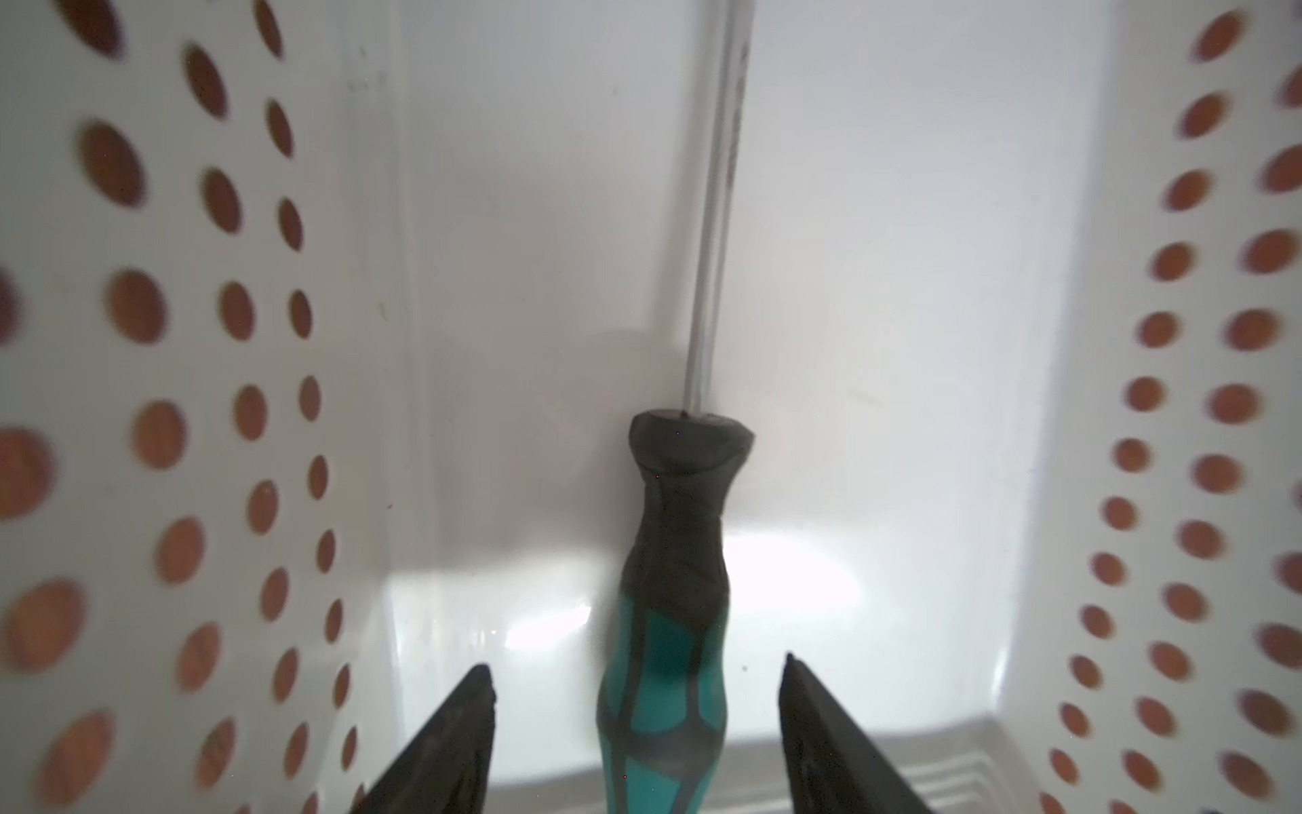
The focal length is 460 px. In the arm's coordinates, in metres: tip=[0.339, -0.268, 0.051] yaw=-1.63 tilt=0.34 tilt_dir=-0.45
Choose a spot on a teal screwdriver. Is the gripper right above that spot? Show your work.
Teal screwdriver: at (662, 705)
Where the gripper would land: (633, 665)
Gap right in the picture ≈ 0.005 m
Gap up in the picture ≈ -0.007 m
Picture right, in the arm's axes = (cos(yaw), sin(yaw)) = (cos(-1.63), sin(-1.63)) = (-0.059, -0.998)
Picture up, in the arm's axes = (-sin(yaw), cos(yaw)) = (0.998, -0.059)
Move = gap right × picture right + gap up × picture up = 0.005 × (-0.059, -0.998) + (-0.007) × (0.998, -0.059) = (-0.007, -0.005) m
Goal = tip + move = (0.339, -0.268) + (-0.007, -0.005) = (0.332, -0.273) m
Length of the move = √((-0.007)² + (-0.005)²) = 0.009 m
Lined up (within 0.02 m)? 0.009 < 0.02, so yes
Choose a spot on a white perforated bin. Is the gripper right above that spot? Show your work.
White perforated bin: at (350, 222)
Where the gripper would land: (633, 665)
Gap right in the picture ≈ -0.063 m
Gap up in the picture ≈ 0.091 m
Picture right, in the arm's axes = (cos(yaw), sin(yaw)) = (cos(-1.63), sin(-1.63)) = (-0.059, -0.998)
Picture up, in the arm's axes = (-sin(yaw), cos(yaw)) = (0.998, -0.059)
Move = gap right × picture right + gap up × picture up = -0.063 × (-0.059, -0.998) + 0.091 × (0.998, -0.059) = (0.095, 0.058) m
Goal = tip + move = (0.339, -0.268) + (0.095, 0.058) = (0.434, -0.210) m
Length of the move = √(0.095² + 0.058²) = 0.111 m
Lined up (within 0.02 m)? 0.111 ≥ 0.02, so no
